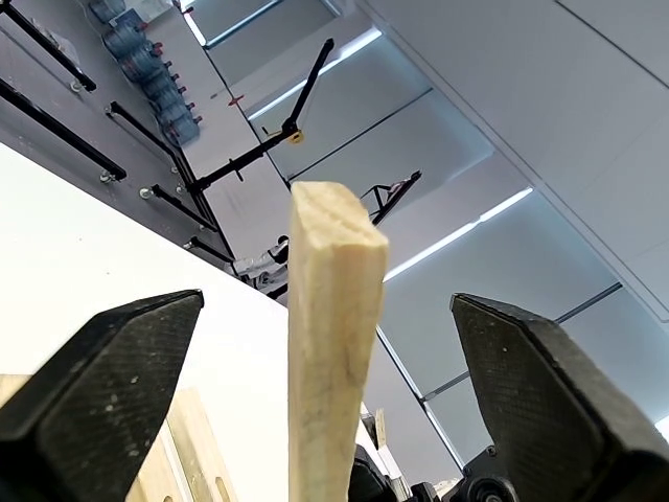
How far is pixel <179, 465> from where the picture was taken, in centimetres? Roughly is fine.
It's about 27 centimetres away.
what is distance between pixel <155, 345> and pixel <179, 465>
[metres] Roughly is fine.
It comes to 0.27 metres.
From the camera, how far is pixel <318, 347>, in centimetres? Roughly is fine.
Depth: 6 centimetres.
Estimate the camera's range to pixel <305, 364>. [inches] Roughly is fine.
Approximately 3 inches.
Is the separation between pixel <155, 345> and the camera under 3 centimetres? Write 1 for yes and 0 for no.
0
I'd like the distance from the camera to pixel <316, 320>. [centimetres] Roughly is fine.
About 6 centimetres.
